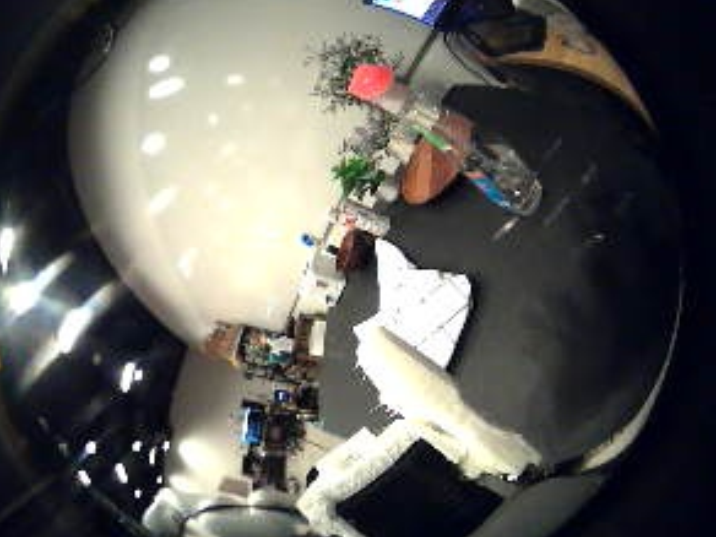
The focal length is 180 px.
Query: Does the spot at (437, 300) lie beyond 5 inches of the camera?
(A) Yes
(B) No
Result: (A)
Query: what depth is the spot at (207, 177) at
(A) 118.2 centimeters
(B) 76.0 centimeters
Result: (B)
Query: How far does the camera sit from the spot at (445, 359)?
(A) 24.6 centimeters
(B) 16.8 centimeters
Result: (A)
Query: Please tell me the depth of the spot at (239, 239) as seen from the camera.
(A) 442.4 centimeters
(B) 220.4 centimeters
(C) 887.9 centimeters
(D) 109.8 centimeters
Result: (D)
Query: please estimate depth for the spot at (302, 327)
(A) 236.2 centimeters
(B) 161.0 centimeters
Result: (B)
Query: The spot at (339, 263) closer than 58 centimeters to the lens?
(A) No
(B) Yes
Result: (A)
